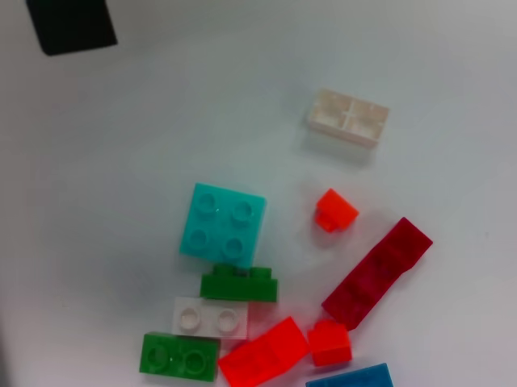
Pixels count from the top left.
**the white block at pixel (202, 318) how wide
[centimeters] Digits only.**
1.4

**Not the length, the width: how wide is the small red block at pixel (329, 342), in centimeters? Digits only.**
1.5

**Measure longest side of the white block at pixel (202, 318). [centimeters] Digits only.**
3.0

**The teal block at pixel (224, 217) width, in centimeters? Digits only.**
3.0

